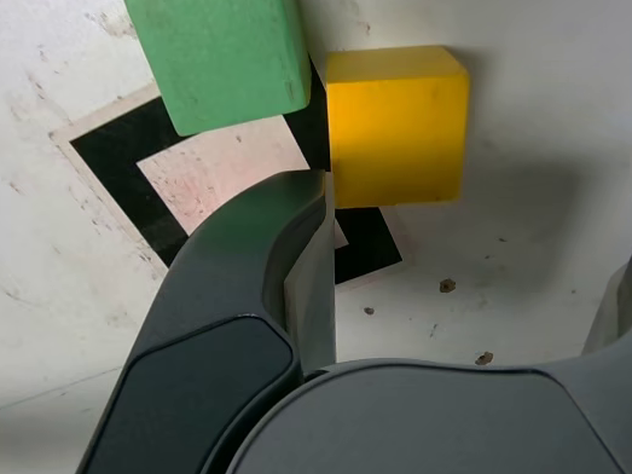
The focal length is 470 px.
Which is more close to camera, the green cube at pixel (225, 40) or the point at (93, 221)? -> The green cube at pixel (225, 40).
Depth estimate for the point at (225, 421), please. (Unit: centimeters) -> Approximately 6.3 centimeters.
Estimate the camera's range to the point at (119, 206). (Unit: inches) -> Approximately 7.8 inches.
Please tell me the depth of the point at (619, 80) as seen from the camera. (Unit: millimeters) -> Approximately 164 millimeters.
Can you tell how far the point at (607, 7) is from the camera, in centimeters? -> Approximately 15.1 centimeters.
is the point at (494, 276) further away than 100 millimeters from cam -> Yes.
